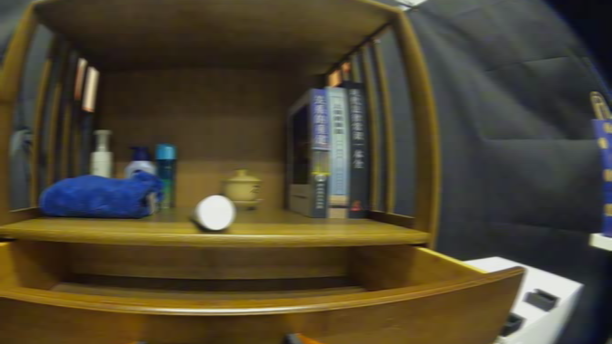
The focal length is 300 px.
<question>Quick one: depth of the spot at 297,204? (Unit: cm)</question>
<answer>58</answer>
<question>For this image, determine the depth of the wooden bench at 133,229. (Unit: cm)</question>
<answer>28</answer>
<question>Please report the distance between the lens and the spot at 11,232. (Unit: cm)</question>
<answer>20</answer>
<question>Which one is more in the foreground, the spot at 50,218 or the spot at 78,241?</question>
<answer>spot at 78,241</answer>
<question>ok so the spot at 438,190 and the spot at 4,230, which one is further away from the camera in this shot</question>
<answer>spot at 438,190</answer>
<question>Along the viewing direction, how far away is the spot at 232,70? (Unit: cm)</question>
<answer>69</answer>
